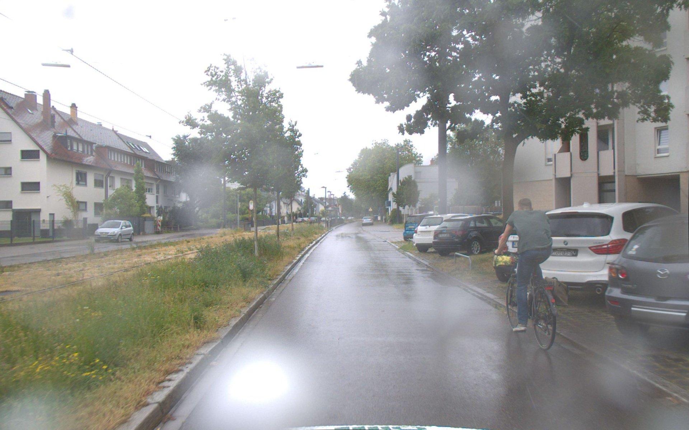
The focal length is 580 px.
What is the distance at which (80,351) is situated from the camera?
17.2 ft

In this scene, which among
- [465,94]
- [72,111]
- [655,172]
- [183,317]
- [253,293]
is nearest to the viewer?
[183,317]

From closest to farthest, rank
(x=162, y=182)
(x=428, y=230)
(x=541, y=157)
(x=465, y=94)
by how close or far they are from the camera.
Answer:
(x=465, y=94)
(x=428, y=230)
(x=541, y=157)
(x=162, y=182)

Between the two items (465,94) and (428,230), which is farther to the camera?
(428,230)

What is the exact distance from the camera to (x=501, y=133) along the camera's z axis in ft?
50.6

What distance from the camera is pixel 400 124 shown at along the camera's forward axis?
2105 cm

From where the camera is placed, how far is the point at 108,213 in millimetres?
50630

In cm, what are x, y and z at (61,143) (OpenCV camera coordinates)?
(-2609, -588, 5242)

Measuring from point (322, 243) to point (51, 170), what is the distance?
28.5m

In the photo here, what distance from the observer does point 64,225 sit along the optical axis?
44954 mm

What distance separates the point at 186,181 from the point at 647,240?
7399 cm

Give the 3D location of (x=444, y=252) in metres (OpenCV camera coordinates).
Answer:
(3.63, 1.48, 22.20)

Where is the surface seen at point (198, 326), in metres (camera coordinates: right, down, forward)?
(-1.81, 1.32, 6.93)

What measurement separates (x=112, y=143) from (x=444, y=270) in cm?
6164

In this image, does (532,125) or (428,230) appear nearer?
(532,125)

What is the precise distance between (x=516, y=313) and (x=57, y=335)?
538cm

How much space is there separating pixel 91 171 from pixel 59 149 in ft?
17.8

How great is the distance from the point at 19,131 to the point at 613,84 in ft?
155

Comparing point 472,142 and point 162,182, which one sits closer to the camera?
point 472,142

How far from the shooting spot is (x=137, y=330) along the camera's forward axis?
22.1 ft

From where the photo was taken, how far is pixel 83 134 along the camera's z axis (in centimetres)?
6118

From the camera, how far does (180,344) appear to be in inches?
241

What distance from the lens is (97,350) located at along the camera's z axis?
538cm
